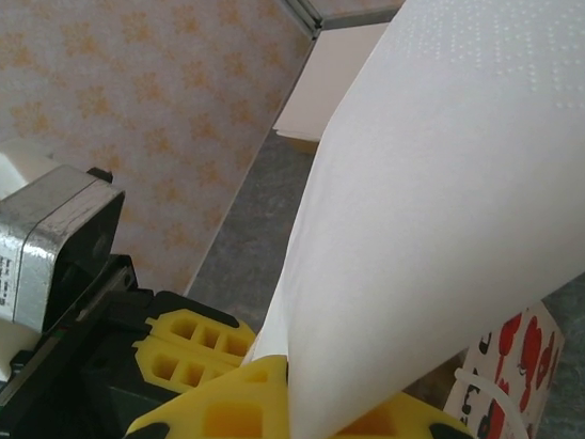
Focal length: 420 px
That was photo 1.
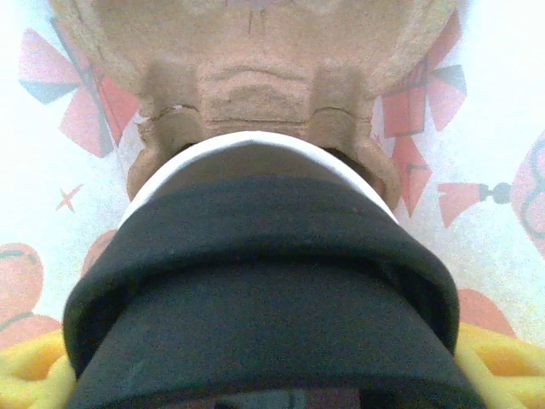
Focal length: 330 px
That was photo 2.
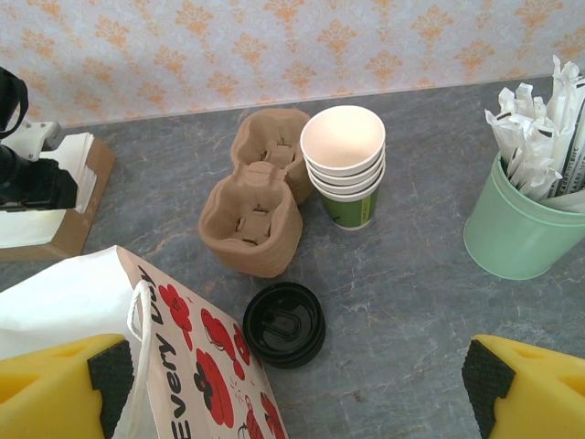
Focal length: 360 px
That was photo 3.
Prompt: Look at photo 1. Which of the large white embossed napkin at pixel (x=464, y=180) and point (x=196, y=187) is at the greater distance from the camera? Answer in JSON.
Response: {"result": "point (x=196, y=187)"}

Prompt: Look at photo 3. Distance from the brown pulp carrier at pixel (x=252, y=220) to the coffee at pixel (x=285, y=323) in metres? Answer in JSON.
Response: {"result_m": 0.133}

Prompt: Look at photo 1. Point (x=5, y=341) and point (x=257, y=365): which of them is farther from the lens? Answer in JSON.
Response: {"result": "point (x=5, y=341)"}

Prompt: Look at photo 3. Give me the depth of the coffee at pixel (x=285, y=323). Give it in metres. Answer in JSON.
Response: {"result_m": 0.413}

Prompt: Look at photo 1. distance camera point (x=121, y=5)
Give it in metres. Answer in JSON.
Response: {"result_m": 0.673}

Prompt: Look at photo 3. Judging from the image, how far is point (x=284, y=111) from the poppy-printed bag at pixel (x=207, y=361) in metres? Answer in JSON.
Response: {"result_m": 0.332}

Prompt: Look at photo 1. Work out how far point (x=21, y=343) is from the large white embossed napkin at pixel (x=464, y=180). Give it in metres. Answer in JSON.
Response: {"result_m": 0.166}

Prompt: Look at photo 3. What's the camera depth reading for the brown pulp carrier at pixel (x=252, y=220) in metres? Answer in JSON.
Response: {"result_m": 0.454}

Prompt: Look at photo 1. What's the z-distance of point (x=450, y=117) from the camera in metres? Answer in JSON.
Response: {"result_m": 0.072}

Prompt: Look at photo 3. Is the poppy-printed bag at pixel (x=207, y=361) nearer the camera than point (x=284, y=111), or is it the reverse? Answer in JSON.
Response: {"result": "poppy-printed bag at pixel (x=207, y=361)"}

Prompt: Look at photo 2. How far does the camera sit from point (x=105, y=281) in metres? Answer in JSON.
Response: {"result_m": 0.061}

